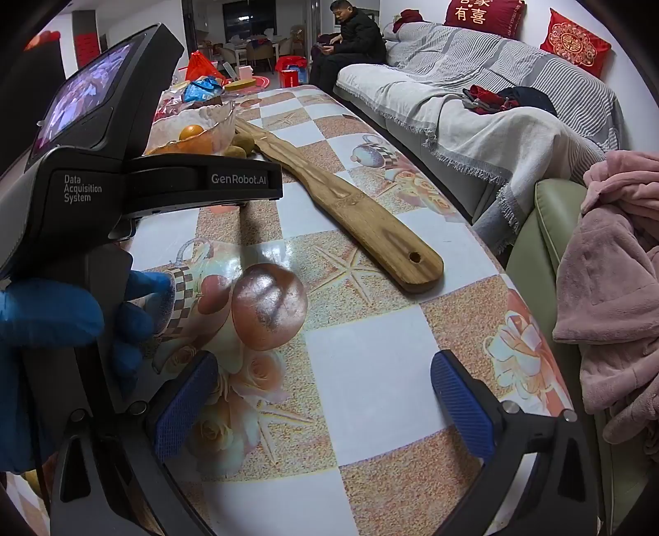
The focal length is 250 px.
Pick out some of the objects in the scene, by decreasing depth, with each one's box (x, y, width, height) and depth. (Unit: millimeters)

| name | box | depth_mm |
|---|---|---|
| blue plastic bag | [183, 76, 41, 26] | 670 |
| orange fruit | [179, 125, 25, 16] | 221 |
| green kiwi fruit | [231, 134, 24, 21] | 218 |
| wooden spatula | [236, 118, 208, 175] | 130 |

